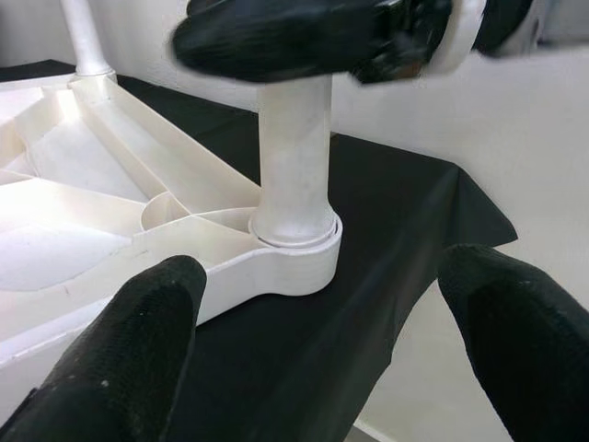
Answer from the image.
depth at the surface at (527, 157): 14.9 in.
the surface at (161, 337)/the surface at (268, 331) farther from lens: The surface at (268, 331).
the surface at (161, 337) → the surface at (102, 84) length: 21.8 in.
the surface at (315, 92) z distance from camera: 7.0 in.
